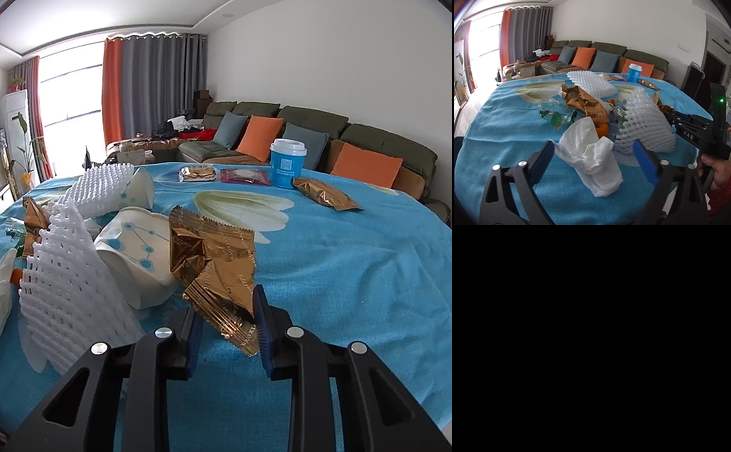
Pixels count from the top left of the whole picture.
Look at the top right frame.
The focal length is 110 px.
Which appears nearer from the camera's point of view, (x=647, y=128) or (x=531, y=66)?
(x=647, y=128)

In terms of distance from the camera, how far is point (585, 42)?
191.8 centimetres

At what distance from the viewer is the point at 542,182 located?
3.68 inches

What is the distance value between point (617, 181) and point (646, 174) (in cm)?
4.1

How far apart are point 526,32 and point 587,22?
2.13m

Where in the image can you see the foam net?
(644, 128)

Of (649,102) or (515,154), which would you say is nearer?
(515,154)

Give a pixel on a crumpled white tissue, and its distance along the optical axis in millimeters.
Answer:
(592,160), 104 millimeters

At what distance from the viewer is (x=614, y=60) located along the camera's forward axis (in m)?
1.47

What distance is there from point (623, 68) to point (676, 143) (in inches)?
56.85

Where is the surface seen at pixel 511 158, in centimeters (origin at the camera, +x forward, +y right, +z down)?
(10.4, -11.3, 6.4)

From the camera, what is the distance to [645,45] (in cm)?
138.3

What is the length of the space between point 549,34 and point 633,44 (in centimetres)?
309.0

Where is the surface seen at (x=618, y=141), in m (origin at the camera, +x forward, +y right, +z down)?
(0.139, 0.034, 0.040)

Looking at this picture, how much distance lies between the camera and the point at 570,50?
1.94m

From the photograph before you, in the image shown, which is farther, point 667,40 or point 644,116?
point 667,40

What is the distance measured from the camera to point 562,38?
8.404 ft

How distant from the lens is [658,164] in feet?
0.21

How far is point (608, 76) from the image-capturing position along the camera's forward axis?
403mm
